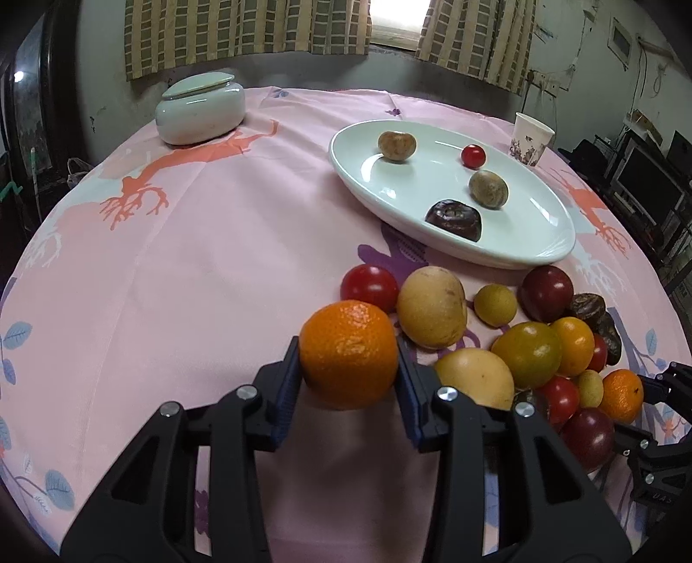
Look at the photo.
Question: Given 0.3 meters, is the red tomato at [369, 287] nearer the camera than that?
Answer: yes

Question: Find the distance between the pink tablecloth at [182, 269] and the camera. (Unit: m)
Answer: 0.151 meters

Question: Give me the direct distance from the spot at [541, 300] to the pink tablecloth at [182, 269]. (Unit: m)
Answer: 0.237 meters

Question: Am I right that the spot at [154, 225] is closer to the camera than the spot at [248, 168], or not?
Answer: yes

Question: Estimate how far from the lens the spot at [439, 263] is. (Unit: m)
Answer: 0.174 meters

